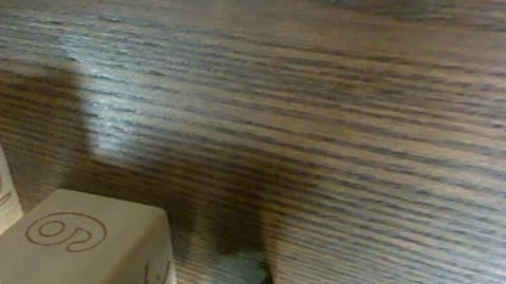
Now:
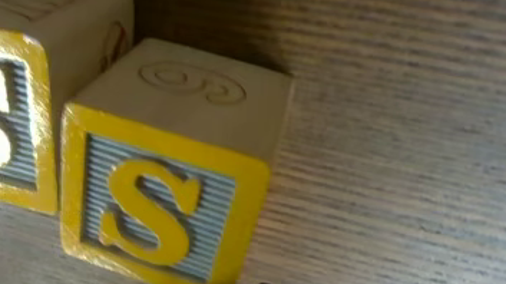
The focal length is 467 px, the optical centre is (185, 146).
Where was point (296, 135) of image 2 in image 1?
[197, 257]
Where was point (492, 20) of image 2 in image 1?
[335, 182]
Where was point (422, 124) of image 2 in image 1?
[296, 260]
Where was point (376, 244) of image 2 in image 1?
out of view
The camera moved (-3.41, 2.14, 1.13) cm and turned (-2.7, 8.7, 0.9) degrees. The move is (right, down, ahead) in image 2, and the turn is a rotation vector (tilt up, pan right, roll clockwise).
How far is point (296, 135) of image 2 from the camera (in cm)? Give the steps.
In image 1: (197, 257)
Lens distortion: small
Without the rotation = (197, 257) rotated by (2.7, -8.7, -0.9) degrees = (128, 235)
Disparity in x = 128 − 296 = -168 px
Pixels from centre = 128 − 185 = -57 px
Depth = (focal length × move right − pixels from centre × move ahead) / disparity = (467 × (-3.41) − (-57) × 1.13) / (-168) = (-1592.47 − (-64.41)) / (-168) = -1528.06 / (-168) = 9.1 cm
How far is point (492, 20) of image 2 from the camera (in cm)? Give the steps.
In image 1: (335, 182)
Lens distortion: small
Without the rotation = (335, 182) rotated by (2.7, -8.7, -0.9) degrees = (260, 157)
Disparity in x = 260 − 492 = -232 px
Pixels from centre = 260 − 185 = 75 px
Depth = (focal length × move right − pixels from centre × move ahead) / disparity = (467 × (-3.41) − 75 × 1.13) / (-232) = (-1592.47 − 84.75) / (-232) = -1677.22 / (-232) = 7.2 cm
